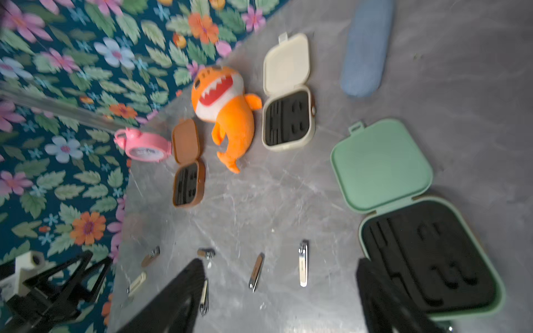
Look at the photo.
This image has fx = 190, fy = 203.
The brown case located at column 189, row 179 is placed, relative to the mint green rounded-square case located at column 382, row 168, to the left in this shot.
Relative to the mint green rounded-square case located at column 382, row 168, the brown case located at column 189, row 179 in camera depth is farther.
